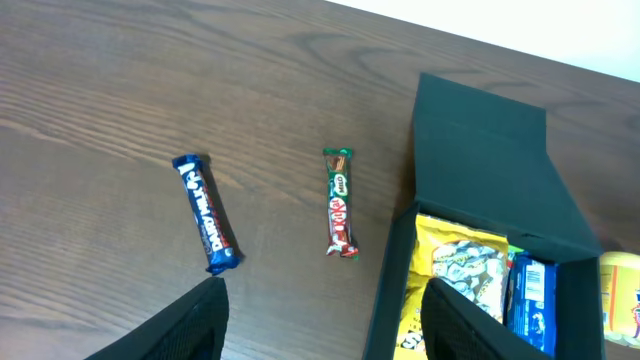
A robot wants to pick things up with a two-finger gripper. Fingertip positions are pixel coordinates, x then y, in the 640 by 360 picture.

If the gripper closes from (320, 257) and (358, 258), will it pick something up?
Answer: No

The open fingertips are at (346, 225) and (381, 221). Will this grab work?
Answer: No

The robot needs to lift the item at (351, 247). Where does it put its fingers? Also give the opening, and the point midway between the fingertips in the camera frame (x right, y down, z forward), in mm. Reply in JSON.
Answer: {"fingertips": [[319, 202], [355, 202]], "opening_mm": 44, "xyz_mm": [18, 27, 396]}

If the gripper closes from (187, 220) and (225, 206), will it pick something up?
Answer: Yes

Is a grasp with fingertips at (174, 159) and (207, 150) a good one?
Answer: No

